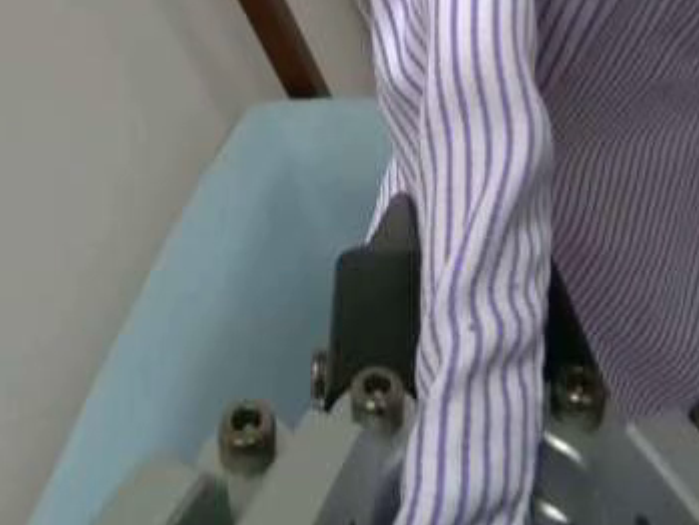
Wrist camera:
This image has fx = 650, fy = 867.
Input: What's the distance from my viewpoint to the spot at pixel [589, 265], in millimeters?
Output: 168 mm
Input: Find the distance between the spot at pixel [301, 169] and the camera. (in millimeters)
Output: 699 mm
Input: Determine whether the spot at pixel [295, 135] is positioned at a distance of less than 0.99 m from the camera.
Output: Yes
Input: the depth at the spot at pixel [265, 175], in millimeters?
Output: 683 mm
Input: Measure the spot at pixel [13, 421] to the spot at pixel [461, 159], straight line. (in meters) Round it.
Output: 0.55 m
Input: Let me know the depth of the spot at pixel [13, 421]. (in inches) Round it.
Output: 22 in
